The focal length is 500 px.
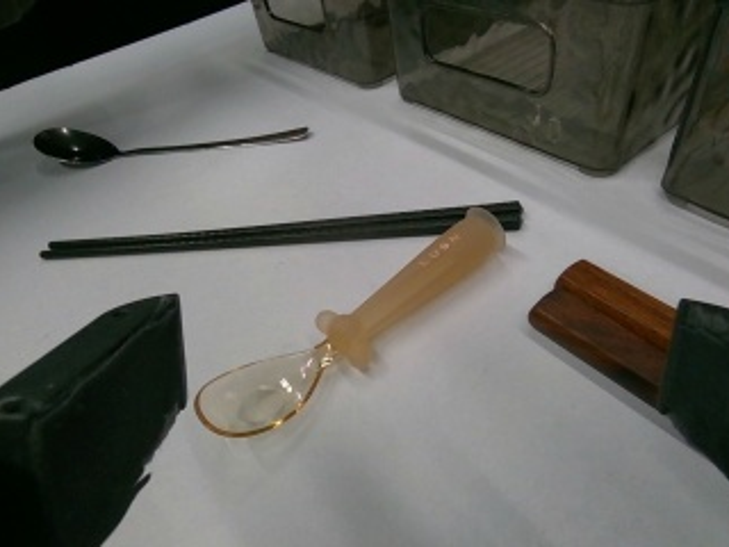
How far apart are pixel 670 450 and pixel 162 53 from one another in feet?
1.66

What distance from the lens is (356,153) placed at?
27.5 cm

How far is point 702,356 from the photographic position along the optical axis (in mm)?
74

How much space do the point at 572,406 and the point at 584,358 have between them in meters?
0.02

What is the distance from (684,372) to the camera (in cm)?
7.7

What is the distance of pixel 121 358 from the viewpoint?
0.07 meters

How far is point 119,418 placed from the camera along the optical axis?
69mm

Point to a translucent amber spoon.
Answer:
(345,343)

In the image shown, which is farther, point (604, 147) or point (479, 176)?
point (479, 176)

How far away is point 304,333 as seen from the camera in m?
0.19

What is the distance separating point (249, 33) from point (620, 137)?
14.78 inches

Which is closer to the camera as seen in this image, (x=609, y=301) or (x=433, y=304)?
(x=609, y=301)

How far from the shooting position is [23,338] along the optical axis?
0.22 meters

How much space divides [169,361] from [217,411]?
0.324 ft

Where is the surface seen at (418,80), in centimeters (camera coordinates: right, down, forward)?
(3.1, -11.2, 28.7)

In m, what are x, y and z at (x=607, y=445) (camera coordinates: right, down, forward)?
(0.069, 0.049, 0.139)

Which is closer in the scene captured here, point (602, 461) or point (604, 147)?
point (602, 461)

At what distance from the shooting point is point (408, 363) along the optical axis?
171 millimetres
